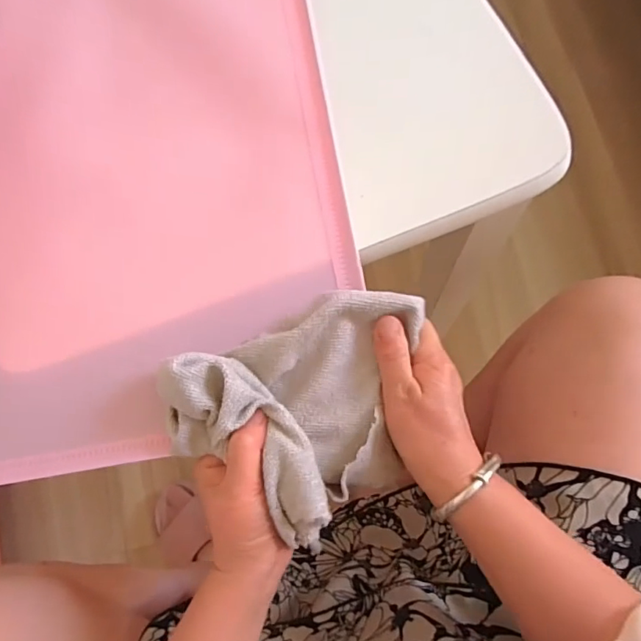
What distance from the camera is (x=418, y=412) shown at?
0.958ft

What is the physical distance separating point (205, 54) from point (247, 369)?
0.26 metres

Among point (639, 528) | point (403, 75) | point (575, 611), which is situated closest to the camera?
point (575, 611)

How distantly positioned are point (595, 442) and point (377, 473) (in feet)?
0.53

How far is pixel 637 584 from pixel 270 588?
24.6 centimetres

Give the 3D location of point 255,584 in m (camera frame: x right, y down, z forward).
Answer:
(-0.040, 0.164, 0.281)

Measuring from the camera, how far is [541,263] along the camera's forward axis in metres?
0.82

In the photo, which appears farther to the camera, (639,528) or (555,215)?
(555,215)

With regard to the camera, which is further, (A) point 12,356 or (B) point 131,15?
(B) point 131,15

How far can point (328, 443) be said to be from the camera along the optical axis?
306 mm

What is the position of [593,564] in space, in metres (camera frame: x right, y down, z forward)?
(0.152, 0.138, 0.272)

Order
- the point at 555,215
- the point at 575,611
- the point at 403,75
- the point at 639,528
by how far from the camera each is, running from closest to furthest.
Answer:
1. the point at 575,611
2. the point at 639,528
3. the point at 403,75
4. the point at 555,215

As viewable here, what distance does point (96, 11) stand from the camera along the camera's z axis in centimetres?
43.9

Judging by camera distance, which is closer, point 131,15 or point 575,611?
point 575,611

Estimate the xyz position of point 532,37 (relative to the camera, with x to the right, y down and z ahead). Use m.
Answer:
(0.347, -0.455, 0.963)

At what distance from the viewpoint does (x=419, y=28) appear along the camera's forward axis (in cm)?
41.8

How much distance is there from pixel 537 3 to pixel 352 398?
96.2 centimetres

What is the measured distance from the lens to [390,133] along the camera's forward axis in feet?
1.27

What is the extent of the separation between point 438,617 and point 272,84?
1.308ft

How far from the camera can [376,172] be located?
374mm

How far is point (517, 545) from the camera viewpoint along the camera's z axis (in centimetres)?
27.7

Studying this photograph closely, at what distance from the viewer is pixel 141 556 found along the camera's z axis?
2.311 feet

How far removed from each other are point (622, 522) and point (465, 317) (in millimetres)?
463
